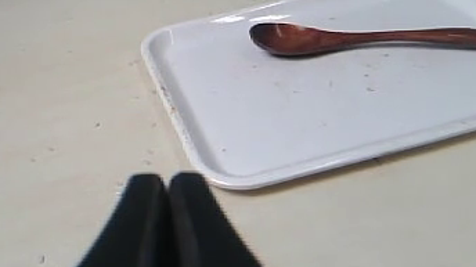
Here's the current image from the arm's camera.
What's the approach-axis offset to the tray at (341, 118) from the fingertips? [m]
=> 0.295
how far left or right do the fingers have to go to be in line with the tray at (341, 118)
[m] Use signs: + is left.
=> -0.116
Is 0.3m more than the distance from the fingertips to the reddish-brown wooden spoon at (382, 36)?
=> no
